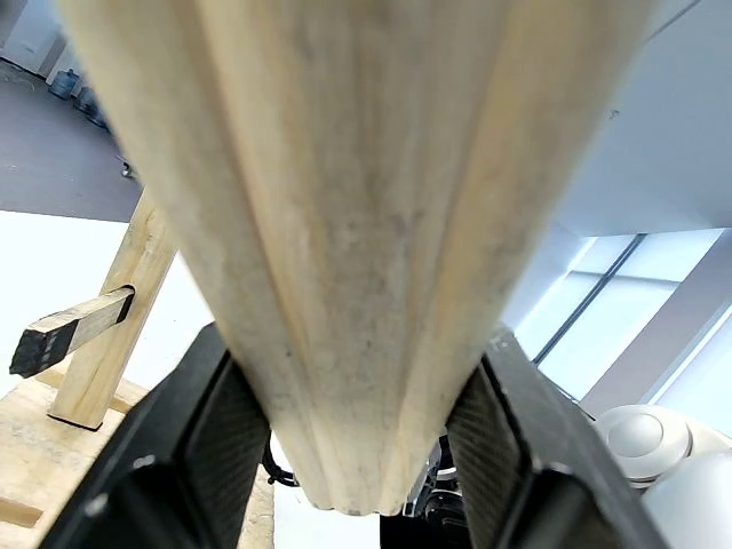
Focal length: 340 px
Q: How far away from the viewer does pixel (308,135) sit? Tell me briefly.
A: 1.4 inches, roughly.
Q: Figure out whether pixel (268,357) or pixel (109,373) is nearer the camera. Tell me briefly.
A: Pixel (268,357), by the look of it.
Q: What's the distance to pixel (396,429) from the camera position? Tell me briefly.
A: Roughly 3.0 inches from the viewpoint.
Q: Distance from camera: which is greater, pixel (31,464) or pixel (25,272)? Tell me briefly.
A: It would be pixel (25,272).
Q: how far away is pixel (498,404) from the camera in this shot
Tell me briefly.
A: Pixel (498,404) sits about 2.2 inches away.
Q: Measure the straight-line distance from pixel (498,404) to pixel (109,373). Tell me briefly.
A: It comes to 13.5 inches.
